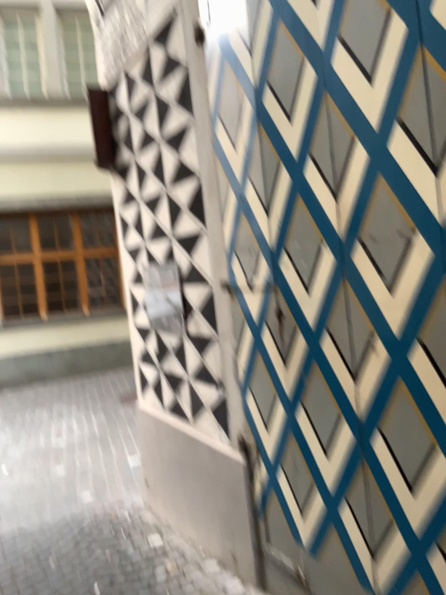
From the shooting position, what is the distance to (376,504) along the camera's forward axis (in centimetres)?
163

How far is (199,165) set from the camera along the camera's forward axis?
2395 millimetres

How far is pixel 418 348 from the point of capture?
141 centimetres

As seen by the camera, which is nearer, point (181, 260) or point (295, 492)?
point (295, 492)

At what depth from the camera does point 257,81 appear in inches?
75.0

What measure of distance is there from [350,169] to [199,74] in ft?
3.55

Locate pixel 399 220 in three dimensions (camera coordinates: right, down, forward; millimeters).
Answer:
(494, -211, 1413)

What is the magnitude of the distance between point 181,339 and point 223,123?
1216 mm

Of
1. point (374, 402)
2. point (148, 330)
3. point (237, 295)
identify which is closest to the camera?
point (374, 402)

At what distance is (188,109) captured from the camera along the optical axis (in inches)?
96.2

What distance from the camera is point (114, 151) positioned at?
3430 millimetres

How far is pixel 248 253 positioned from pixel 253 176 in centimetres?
32

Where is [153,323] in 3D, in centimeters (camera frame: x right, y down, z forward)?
(-44, 17, 310)

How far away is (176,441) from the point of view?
299 cm

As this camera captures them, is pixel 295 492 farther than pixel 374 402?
Yes

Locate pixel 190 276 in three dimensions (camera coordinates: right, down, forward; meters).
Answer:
(-0.17, -0.10, 2.61)

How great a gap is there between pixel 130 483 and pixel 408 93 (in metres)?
3.56

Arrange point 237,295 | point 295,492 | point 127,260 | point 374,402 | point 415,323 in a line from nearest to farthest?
point 415,323, point 374,402, point 295,492, point 237,295, point 127,260

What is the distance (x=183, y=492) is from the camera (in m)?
3.00

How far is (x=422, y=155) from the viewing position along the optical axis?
132 cm

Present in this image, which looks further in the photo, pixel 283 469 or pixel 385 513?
pixel 283 469

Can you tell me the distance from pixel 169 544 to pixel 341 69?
2.73 metres

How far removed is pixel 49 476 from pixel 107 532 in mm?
1301
